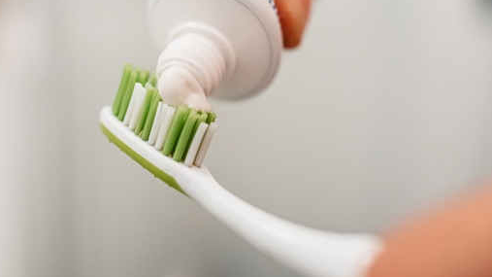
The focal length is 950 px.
By my estimate, the toothbrush head is 24.3 centimeters from the camera.
Looking through the camera, the toothbrush is about 24.2 centimeters away.
Looking at point 411,266 and point 252,59, the one further back is point 252,59.
